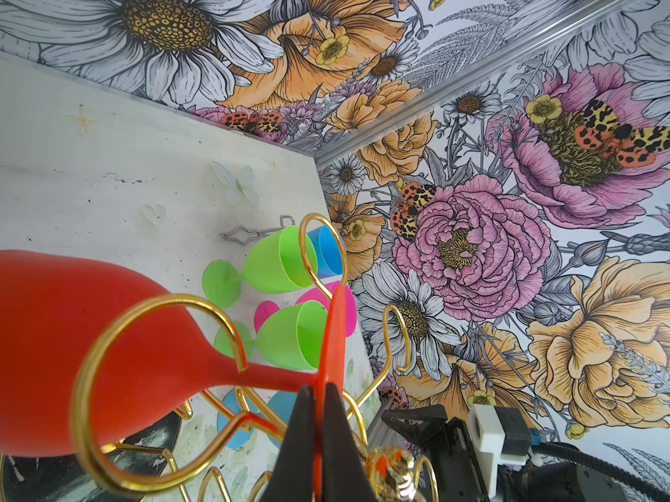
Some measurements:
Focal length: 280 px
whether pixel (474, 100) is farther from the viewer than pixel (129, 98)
Yes.
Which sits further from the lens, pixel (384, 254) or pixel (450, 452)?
Pixel (384, 254).
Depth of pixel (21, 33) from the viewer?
Around 290mm.
